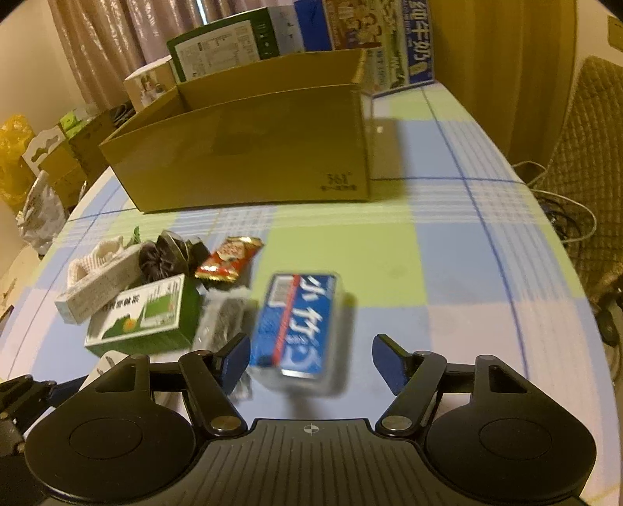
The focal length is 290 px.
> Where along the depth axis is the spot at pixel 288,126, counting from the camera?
~24.7 centimeters.
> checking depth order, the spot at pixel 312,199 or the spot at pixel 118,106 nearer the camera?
The spot at pixel 312,199.
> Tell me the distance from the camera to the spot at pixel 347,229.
~28.5 centimeters.
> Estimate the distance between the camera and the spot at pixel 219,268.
~25.1 centimeters.
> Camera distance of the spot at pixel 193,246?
~29.1 centimeters.
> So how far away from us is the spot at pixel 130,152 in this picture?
~29.3 centimeters.
